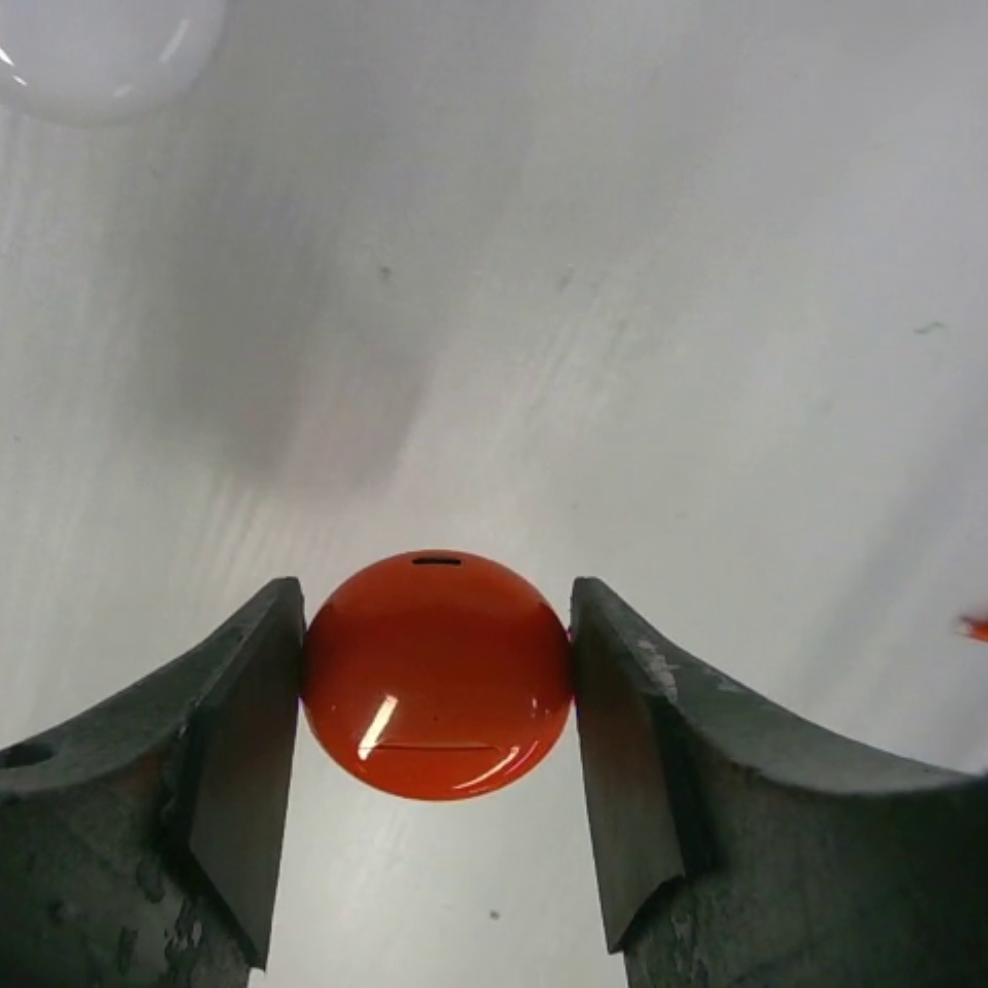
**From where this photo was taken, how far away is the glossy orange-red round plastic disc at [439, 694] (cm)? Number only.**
13.4

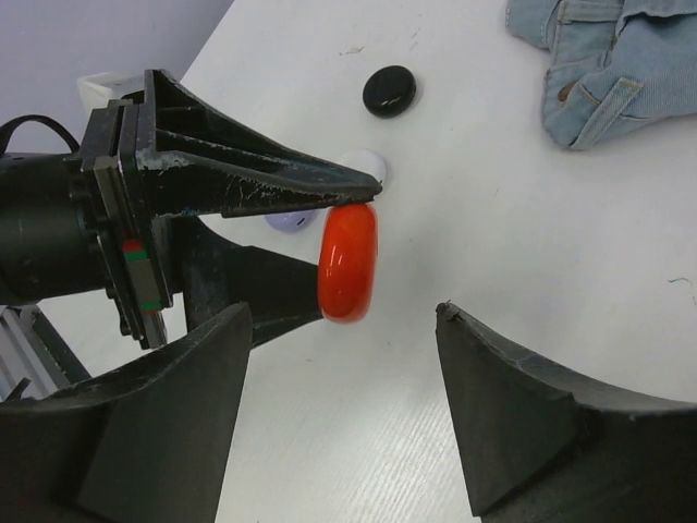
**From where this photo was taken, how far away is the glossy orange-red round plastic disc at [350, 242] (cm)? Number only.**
14.5

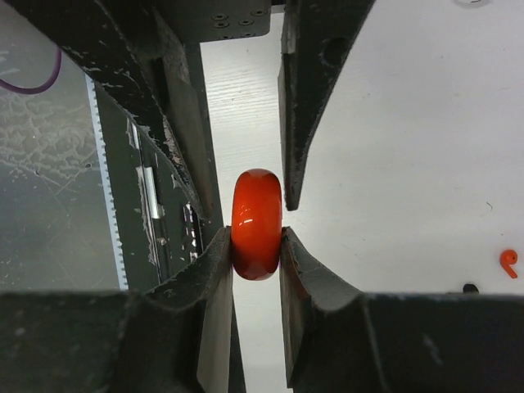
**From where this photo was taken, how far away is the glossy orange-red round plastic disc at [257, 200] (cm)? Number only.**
12.4

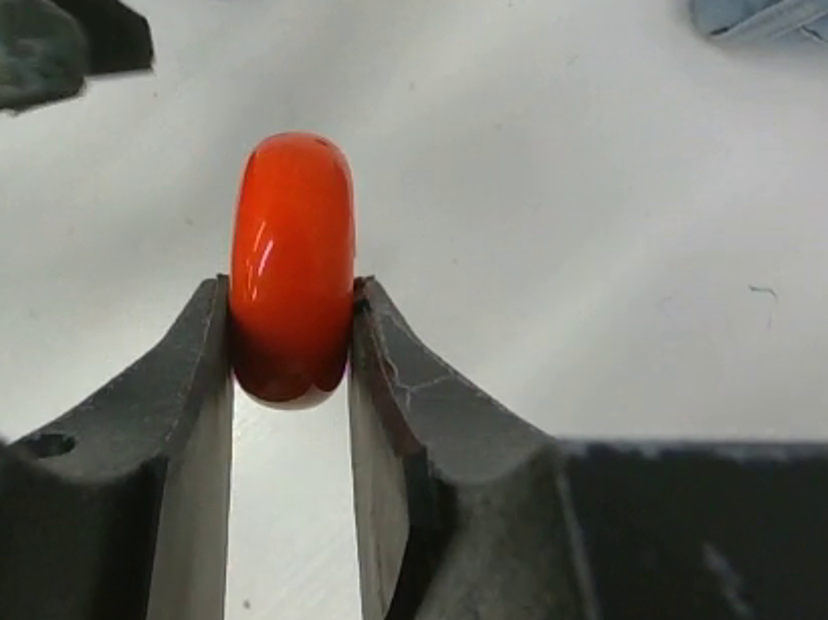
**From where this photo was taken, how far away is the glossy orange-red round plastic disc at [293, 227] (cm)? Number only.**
12.2

